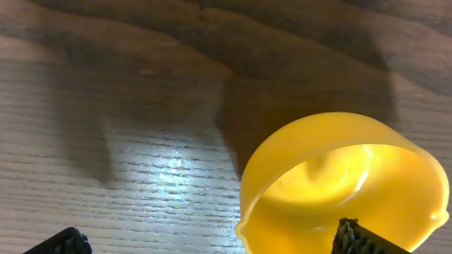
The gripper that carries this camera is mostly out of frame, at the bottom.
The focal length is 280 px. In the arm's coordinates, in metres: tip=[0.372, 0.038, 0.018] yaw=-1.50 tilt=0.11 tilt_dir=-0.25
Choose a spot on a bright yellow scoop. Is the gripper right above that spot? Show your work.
Bright yellow scoop: at (335, 168)
Going straight down, the gripper lands at: (207, 201)
Gap right in the image ≈ 0.050 m
Gap up in the image ≈ 0.018 m
Image right, in the arm's axes = (cos(yaw), sin(yaw)) = (cos(-1.50), sin(-1.50)) = (0.071, -0.997)
Image up, in the arm's axes = (-sin(yaw), cos(yaw)) = (0.997, 0.071)
Move = gap right * image right + gap up * image up = 0.050 * (0.071, -0.997) + 0.018 * (0.997, 0.071) = (0.021, -0.049) m
New position = tip + move = (0.372, 0.038) + (0.021, -0.049) = (0.393, -0.011) m
Distance to move = sqrt(0.021^2 + (-0.049)^2) = 0.053 m
Lined up (within 0.02 m)? 0.053 >= 0.02, so no
